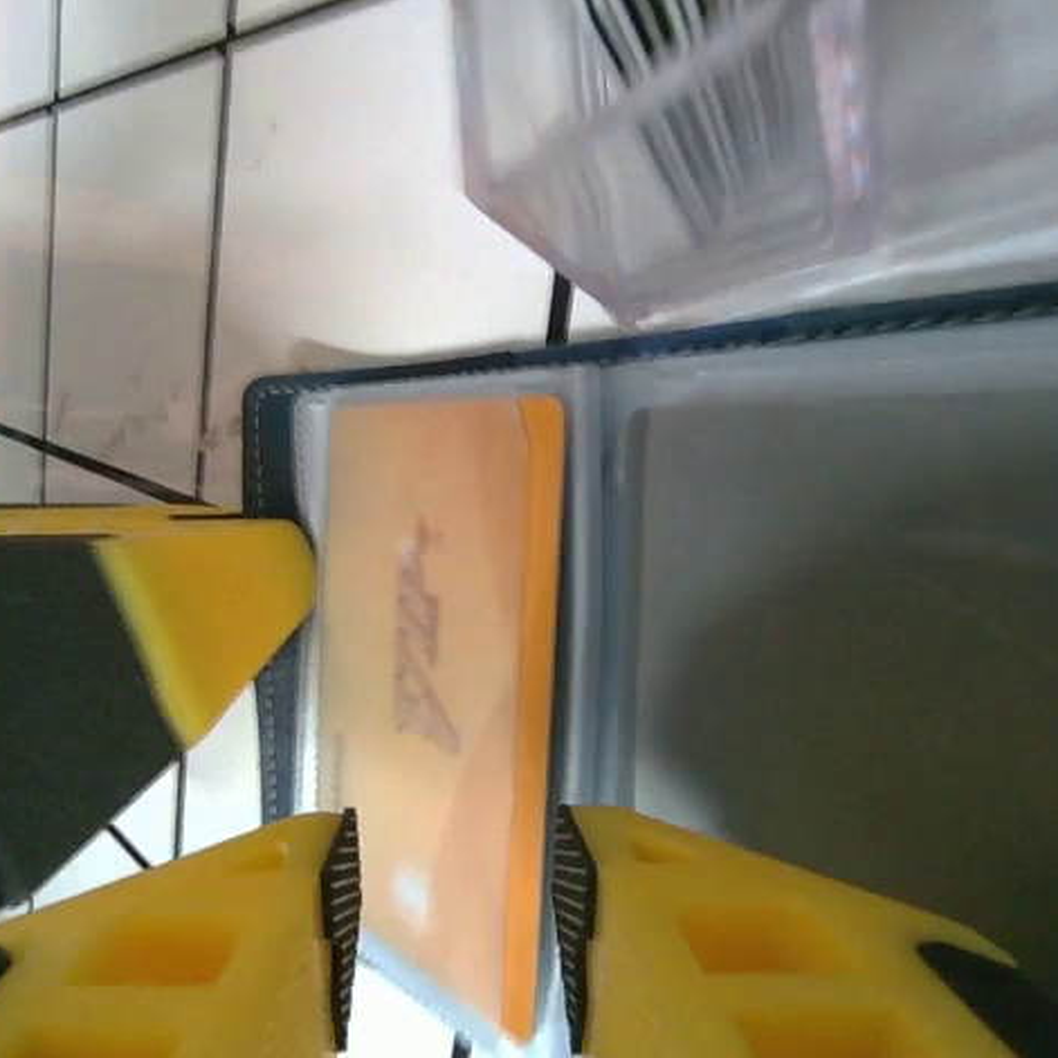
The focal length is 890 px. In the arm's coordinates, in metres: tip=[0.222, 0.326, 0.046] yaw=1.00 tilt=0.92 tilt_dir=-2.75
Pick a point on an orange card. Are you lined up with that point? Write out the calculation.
Orange card: at (439, 632)
Spot straight below the gripper: (657, 786)
Error right in the image ≈ -0.030 m
Error up in the image ≈ 0.020 m
Image right, in the arm's axes = (cos(yaw), sin(yaw)) = (cos(1.00), sin(1.00)) = (0.540, 0.841)
Image up, in the arm's axes = (-sin(yaw), cos(yaw)) = (-0.841, 0.540)
Move = error right * image right + error up * image up = -0.030 * (0.540, 0.841) + 0.020 * (-0.841, 0.540) = (-0.033, -0.014) m
New position = tip + move = (0.222, 0.326) + (-0.033, -0.014) = (0.189, 0.312) m
Distance to move = sqrt((-0.033)^2 + (-0.014)^2) = 0.036 m
Lined up (within 0.02 m)? 0.036 >= 0.02, so no
